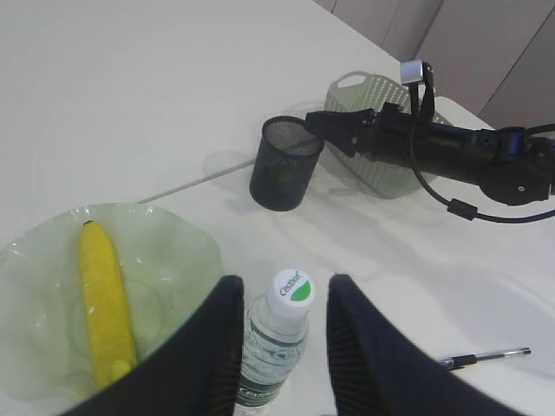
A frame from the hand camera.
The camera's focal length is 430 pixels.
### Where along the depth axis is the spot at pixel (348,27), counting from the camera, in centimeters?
108.3 centimeters

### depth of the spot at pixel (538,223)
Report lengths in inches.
27.7 inches

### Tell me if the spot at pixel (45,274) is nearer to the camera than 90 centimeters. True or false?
True

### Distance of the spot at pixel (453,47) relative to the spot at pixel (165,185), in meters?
1.820 meters

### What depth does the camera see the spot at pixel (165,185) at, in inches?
22.7 inches

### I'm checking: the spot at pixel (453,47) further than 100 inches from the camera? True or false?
False

